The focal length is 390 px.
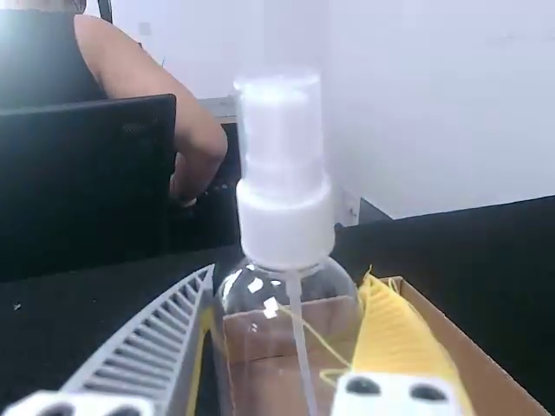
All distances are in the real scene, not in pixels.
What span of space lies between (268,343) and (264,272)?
1.8 centimetres

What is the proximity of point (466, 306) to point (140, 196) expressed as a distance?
50.6 cm

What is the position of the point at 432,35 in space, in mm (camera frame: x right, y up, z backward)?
(420, 428, -1007)

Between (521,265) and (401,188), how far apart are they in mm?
823

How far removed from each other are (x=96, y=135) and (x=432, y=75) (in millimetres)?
848

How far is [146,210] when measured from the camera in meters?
0.681

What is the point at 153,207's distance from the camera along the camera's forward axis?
686 millimetres

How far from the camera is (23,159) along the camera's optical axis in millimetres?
548

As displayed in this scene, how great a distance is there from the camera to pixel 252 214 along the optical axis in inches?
3.91

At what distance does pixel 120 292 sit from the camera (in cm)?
41.2

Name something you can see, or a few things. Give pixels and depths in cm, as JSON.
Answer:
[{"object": "spray-topped bottle", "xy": [281, 200], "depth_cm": 9.6}]

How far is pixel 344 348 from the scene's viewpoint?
10.3 centimetres

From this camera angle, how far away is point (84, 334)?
0.352m

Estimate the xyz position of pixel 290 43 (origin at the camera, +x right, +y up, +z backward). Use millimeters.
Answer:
(109, 727, -1800)

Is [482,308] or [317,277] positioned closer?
[317,277]

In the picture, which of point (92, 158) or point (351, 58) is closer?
point (92, 158)

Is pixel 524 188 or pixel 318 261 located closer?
pixel 318 261

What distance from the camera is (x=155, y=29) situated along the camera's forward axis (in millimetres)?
2103
